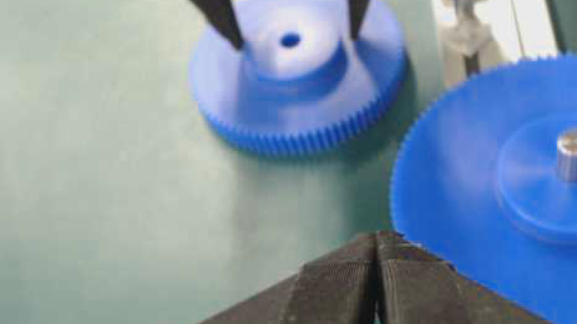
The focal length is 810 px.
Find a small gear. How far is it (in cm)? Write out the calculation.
Position in the image: (302, 89)
Edges: (205, 118), (394, 16)
Apparent size = sqrt((394 - 205)**2 + (118 - 16)**2) = 215 px
Actual size ~ 11.7 cm
Distance from the camera = focal length * actual size / apparent size = 810 * 11.7 / 215 = 44.1 cm
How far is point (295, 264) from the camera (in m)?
0.39
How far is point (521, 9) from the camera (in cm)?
43.0
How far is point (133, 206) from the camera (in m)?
0.42
